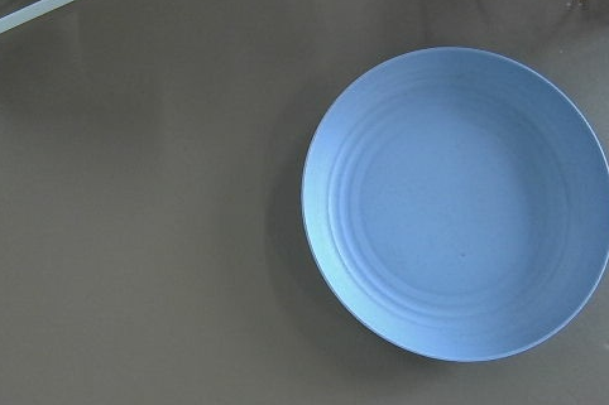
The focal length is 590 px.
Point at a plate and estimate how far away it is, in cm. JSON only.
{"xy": [461, 203], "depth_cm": 43.8}
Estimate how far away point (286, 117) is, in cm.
43.9
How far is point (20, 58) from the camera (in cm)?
42.9
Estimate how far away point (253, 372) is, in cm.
41.1
